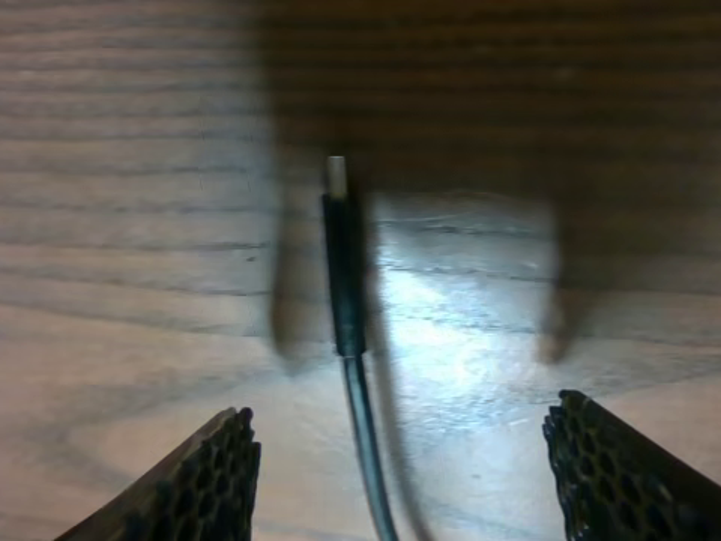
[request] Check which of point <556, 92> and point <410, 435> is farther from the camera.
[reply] Point <410, 435> is farther.
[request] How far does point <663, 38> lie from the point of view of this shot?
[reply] About 2.8 inches.
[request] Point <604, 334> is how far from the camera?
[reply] About 3.8 inches from the camera.
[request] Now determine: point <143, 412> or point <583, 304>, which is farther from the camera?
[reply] It would be point <143, 412>.
